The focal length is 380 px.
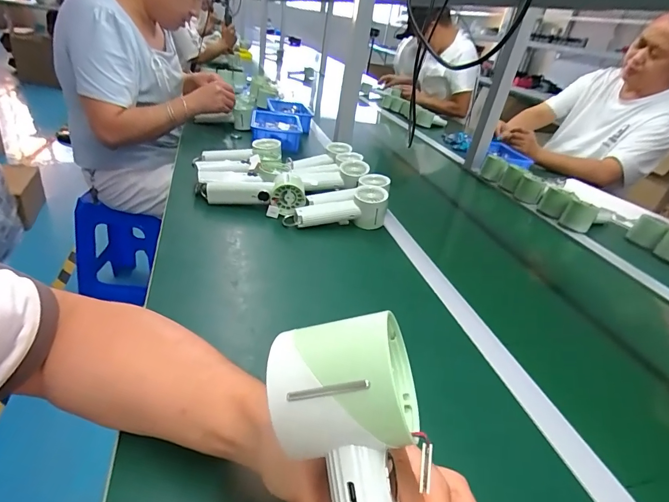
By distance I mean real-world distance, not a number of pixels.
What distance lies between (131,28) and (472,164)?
97.9cm

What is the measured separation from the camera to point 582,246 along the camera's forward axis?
905mm

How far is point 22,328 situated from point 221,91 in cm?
90.9

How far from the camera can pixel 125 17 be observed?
920 millimetres

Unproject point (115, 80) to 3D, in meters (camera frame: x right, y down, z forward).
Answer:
(-0.524, -0.407, 0.919)

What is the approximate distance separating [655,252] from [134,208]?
136.7 centimetres

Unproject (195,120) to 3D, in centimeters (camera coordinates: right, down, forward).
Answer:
(-41.4, -38.9, 114.5)

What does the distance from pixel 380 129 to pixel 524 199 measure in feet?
4.149

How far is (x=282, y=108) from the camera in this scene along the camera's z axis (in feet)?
4.549

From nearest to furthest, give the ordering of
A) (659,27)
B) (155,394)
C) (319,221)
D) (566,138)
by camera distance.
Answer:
1. (155,394)
2. (319,221)
3. (659,27)
4. (566,138)

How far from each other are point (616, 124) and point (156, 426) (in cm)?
174.6

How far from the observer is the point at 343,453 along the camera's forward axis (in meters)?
0.167

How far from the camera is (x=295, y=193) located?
71.0cm

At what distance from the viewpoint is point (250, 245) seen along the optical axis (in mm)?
641

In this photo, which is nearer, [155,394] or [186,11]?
[155,394]

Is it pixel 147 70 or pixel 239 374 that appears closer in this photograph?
pixel 239 374

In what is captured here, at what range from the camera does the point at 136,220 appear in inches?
48.24

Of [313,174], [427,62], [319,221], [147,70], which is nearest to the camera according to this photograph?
[319,221]

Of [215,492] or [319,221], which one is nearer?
[215,492]

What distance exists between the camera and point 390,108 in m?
1.953

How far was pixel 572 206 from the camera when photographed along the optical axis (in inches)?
34.87

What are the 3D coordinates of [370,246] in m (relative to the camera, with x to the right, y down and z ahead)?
(0.064, -0.008, 0.671)

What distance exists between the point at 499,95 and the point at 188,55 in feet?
5.820
